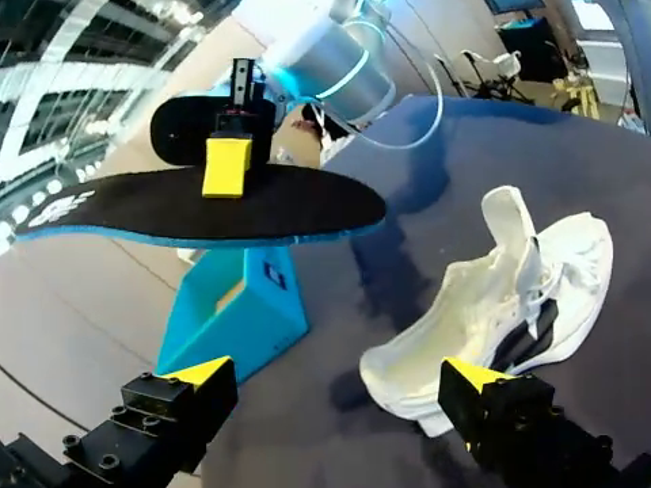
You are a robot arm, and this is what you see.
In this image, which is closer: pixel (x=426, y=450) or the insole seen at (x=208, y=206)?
insole seen at (x=208, y=206)
